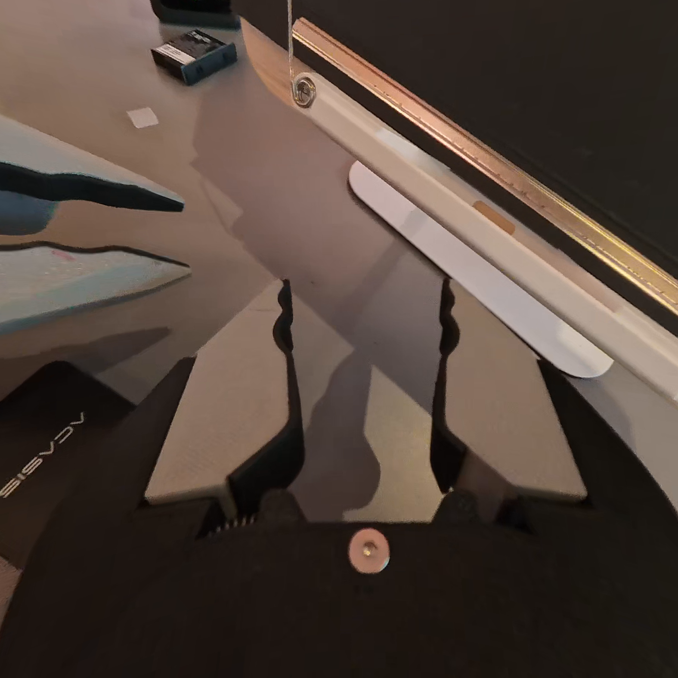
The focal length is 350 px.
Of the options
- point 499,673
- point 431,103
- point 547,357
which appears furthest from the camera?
point 547,357

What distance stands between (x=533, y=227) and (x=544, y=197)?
0.012m

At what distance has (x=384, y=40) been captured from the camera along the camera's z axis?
5.18 inches

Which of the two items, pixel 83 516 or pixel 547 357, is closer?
pixel 83 516

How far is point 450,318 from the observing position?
0.343 ft

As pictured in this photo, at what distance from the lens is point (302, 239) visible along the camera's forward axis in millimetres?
226

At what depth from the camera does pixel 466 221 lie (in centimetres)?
12.4

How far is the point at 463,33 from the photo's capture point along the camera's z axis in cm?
11.7

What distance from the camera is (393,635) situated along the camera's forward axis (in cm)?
4.5

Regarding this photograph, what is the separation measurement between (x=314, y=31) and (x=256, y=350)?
14.9cm

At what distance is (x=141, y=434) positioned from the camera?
0.076m

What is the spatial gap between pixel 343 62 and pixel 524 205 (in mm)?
100

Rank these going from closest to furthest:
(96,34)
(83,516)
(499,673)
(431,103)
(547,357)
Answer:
(499,673), (83,516), (431,103), (547,357), (96,34)

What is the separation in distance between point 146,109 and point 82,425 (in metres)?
0.220

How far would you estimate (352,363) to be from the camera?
195 millimetres

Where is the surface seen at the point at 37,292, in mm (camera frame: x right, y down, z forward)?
(-89, -15, 111)

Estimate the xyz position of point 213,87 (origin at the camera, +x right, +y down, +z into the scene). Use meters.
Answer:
(-0.100, -0.205, 0.276)

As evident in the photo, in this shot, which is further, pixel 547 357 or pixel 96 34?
pixel 96 34

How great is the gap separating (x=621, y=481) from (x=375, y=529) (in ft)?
0.152

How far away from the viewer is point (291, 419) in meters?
0.077

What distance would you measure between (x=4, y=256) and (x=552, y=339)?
0.257 metres

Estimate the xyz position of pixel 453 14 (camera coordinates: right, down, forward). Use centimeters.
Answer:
(4.3, -12.1, 11.6)
